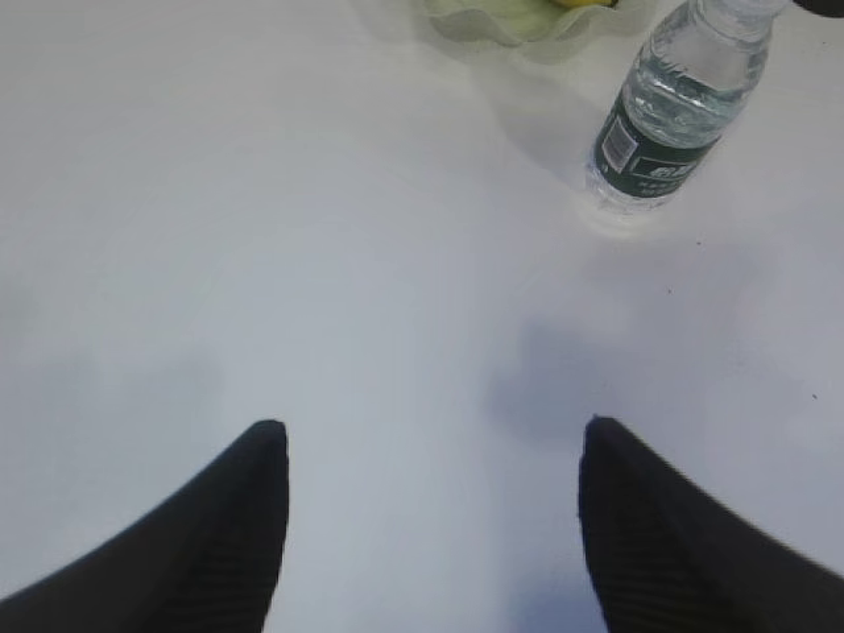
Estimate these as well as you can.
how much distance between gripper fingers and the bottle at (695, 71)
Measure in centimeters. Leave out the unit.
26.2
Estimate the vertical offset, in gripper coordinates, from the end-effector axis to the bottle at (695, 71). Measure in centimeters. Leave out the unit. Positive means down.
-6.0
